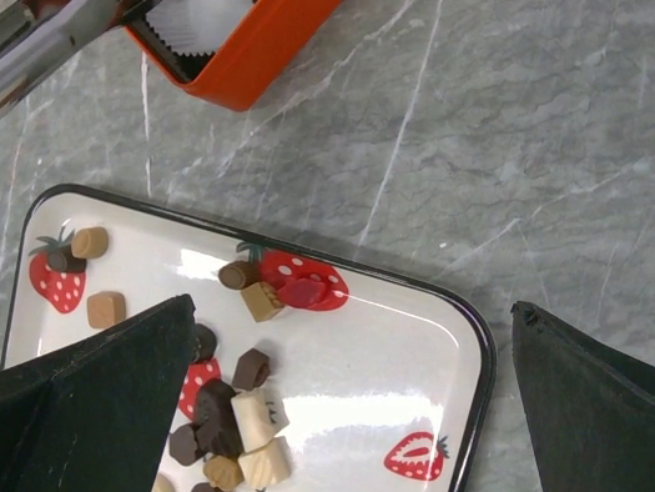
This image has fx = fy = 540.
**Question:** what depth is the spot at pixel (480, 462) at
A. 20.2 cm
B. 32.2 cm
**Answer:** B

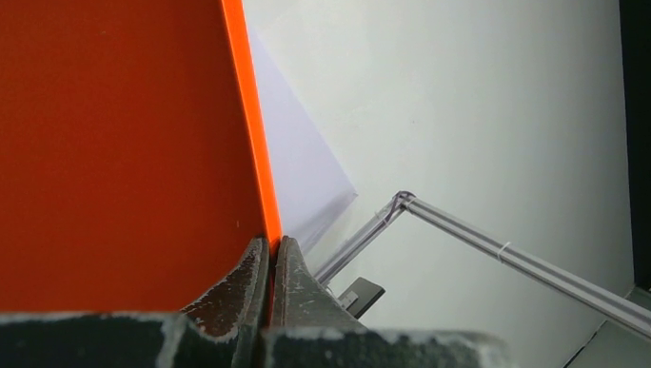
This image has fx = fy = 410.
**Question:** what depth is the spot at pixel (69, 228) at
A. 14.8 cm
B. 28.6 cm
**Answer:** A

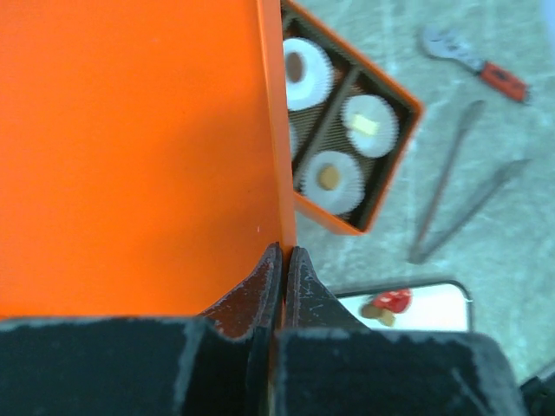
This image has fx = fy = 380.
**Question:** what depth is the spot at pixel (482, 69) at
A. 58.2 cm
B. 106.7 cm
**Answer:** A

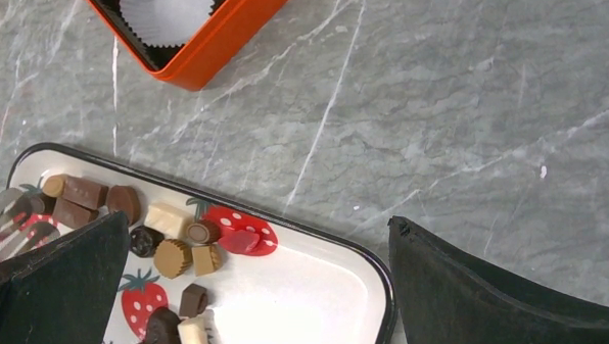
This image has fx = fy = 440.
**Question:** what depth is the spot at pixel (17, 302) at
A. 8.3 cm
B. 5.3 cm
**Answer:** A

